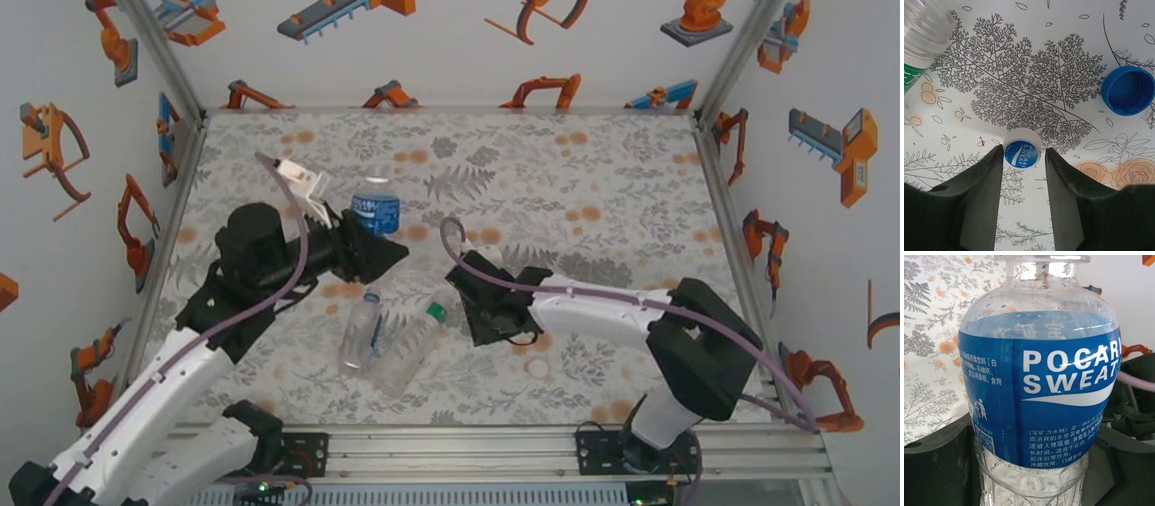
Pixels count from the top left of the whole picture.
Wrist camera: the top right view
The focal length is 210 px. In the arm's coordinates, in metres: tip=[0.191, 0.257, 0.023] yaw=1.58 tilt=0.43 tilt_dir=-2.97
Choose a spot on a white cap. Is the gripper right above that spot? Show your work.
White cap: pixel (1022, 153)
Where the gripper would land: (1023, 151)
Offset right in the image ~ 0.000 m
Offset up in the image ~ 0.003 m
Image right, in the arm's axes = (cos(yaw), sin(yaw)) = (cos(1.58), sin(1.58)) = (-0.009, 1.000)
Image up, in the arm's axes = (-sin(yaw), cos(yaw)) = (-1.000, -0.009)
Move = offset right * image right + offset up * image up = 0.000 * (-0.009, 1.000) + 0.003 * (-1.000, -0.009) = (-0.003, 0.000) m
Goal = tip + move = (0.191, 0.257) + (-0.003, 0.000) = (0.188, 0.257) m
Distance to move = sqrt((-0.003)**2 + 0.000**2) = 0.003 m
Lined up (within 0.02 m)? 0.003 < 0.02, so yes
